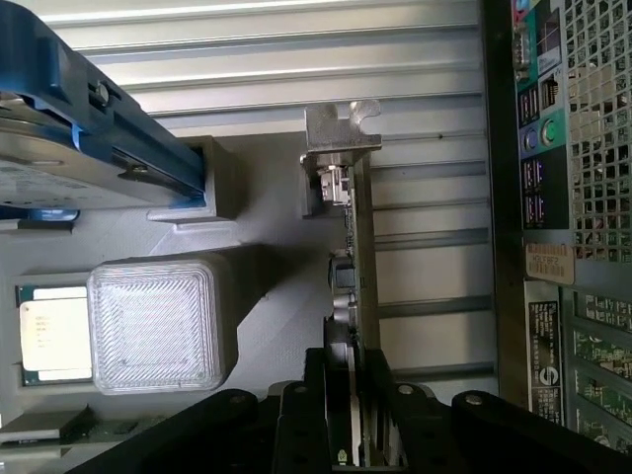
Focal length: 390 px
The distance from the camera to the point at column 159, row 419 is 21 centimeters.
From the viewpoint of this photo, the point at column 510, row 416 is 9 centimeters away.
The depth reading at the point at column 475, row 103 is 22 centimeters.
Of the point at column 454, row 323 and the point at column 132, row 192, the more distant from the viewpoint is the point at column 454, row 323.
